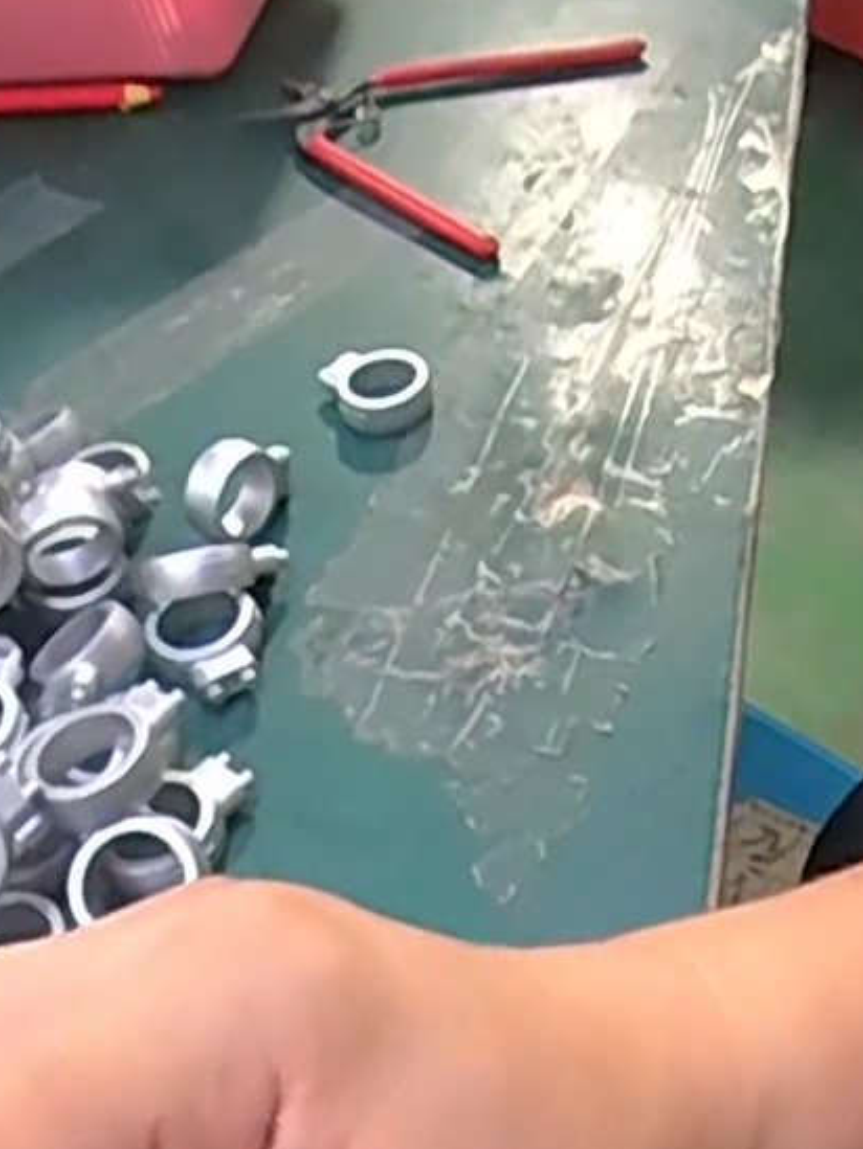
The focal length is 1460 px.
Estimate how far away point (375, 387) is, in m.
0.40
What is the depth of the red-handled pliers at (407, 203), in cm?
52.2
